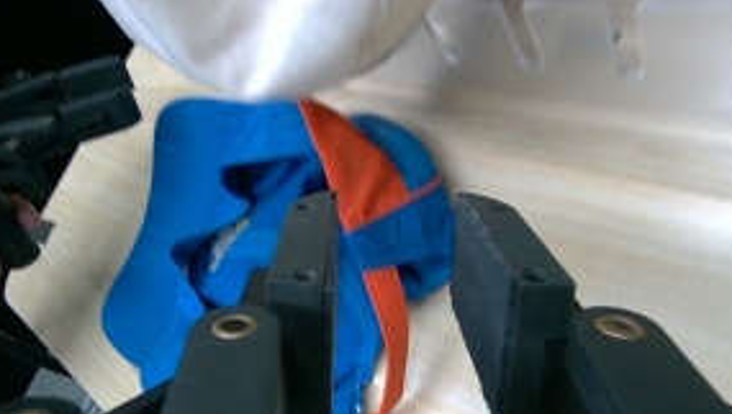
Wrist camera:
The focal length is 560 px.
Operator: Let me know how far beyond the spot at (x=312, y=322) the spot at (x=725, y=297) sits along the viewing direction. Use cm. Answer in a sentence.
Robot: That's about 11.5 cm.
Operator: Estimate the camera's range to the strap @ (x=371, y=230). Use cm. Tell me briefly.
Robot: Depth: 23.1 cm.
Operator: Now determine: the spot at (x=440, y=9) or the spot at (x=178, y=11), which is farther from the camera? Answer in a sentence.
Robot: The spot at (x=440, y=9) lies farther out.
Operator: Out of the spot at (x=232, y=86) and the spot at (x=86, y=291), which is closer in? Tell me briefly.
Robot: The spot at (x=232, y=86).
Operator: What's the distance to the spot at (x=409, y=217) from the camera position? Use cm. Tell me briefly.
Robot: 23.7 cm or so.
